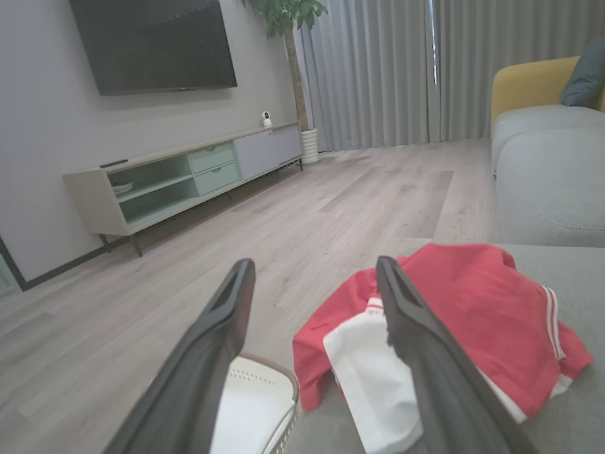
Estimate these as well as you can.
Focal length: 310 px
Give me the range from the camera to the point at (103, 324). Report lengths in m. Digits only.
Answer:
1.18
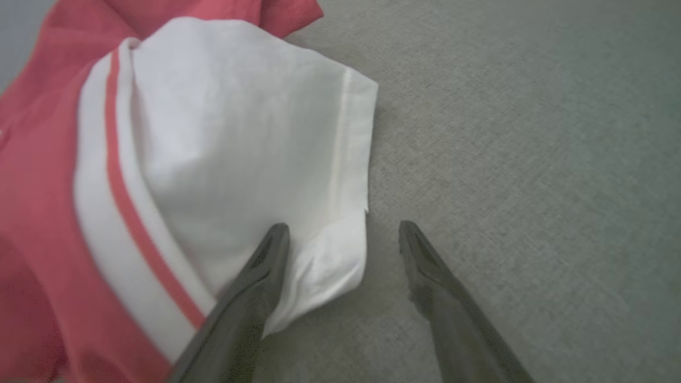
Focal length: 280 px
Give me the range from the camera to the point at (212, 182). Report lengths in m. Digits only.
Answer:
0.09
